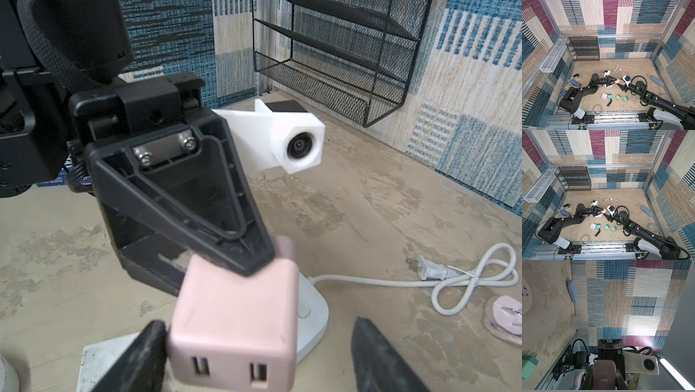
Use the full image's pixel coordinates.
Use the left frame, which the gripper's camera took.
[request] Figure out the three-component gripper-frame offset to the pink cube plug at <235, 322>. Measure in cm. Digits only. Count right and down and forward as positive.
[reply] [-0.7, -0.6, +0.1]
